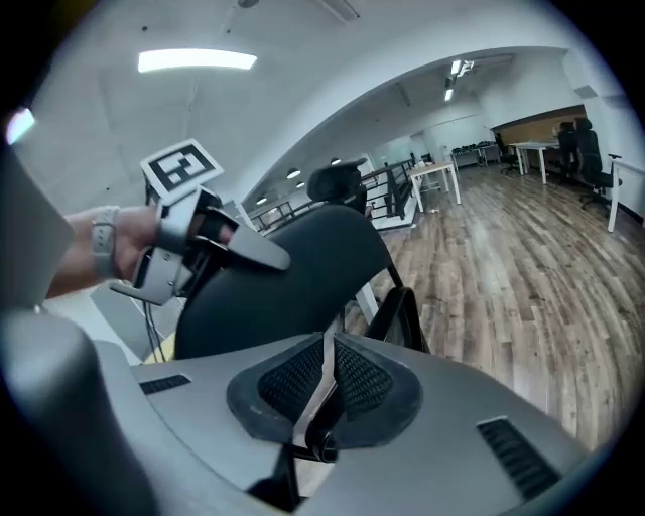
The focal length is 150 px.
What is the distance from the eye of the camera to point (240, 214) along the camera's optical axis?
470.2cm

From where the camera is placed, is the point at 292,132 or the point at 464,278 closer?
the point at 464,278

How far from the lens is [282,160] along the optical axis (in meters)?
3.069

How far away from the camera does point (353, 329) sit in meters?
1.192

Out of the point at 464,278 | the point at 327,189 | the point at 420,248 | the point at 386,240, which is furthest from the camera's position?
the point at 386,240

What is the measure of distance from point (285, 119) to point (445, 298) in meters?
3.671

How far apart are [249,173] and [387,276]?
4.422m

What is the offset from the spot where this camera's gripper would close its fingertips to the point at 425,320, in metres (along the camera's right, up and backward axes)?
(0.701, -0.388, -0.792)

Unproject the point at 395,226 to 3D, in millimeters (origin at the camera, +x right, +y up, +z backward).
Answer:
(1189, 537, -2428)

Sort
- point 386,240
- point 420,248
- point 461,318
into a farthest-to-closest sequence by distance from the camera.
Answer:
point 386,240 → point 420,248 → point 461,318

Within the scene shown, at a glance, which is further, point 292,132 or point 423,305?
point 292,132

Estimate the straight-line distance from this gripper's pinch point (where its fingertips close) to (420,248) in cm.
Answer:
192.1

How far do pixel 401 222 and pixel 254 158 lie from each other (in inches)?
149.25

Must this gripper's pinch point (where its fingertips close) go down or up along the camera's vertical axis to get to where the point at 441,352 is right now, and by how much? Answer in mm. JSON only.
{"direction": "down", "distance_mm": 500}

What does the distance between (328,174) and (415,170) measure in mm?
3084

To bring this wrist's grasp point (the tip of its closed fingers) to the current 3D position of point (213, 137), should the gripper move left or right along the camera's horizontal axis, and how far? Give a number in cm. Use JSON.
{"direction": "left", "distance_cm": 269.3}

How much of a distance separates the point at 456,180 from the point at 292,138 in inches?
121.38

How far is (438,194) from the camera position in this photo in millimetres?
3045

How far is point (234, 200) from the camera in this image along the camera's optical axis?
4536 mm

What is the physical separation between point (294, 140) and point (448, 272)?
10.608 feet

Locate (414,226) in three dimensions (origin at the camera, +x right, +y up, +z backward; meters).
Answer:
(1.426, 0.506, -2.209)

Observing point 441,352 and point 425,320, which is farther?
point 425,320

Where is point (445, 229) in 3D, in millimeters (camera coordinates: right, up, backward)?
(1610, 382, -1707)

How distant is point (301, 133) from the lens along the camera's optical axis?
2318 mm

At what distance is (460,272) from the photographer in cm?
106.0

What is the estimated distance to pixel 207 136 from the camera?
239.1 centimetres

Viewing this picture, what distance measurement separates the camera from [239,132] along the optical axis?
2.883 meters
